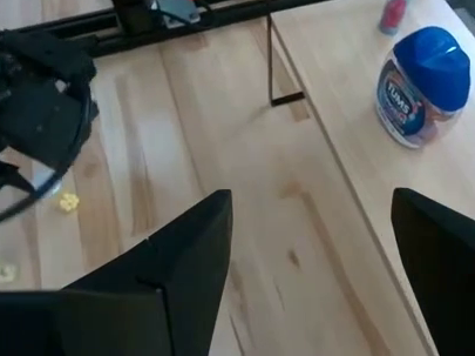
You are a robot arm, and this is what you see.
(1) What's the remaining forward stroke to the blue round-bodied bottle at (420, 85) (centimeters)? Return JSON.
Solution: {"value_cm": 17.3}
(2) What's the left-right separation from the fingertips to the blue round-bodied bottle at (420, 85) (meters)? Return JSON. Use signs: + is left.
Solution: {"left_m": -0.084}
